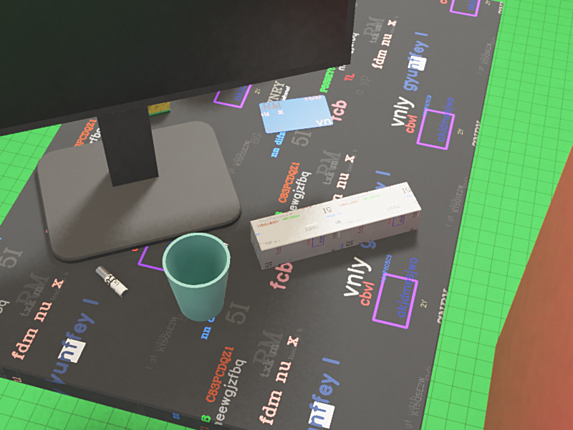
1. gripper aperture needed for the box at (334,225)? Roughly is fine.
54 mm.
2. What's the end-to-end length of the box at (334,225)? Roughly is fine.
190 mm.
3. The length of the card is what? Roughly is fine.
85 mm.
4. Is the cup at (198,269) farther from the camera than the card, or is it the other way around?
The card.
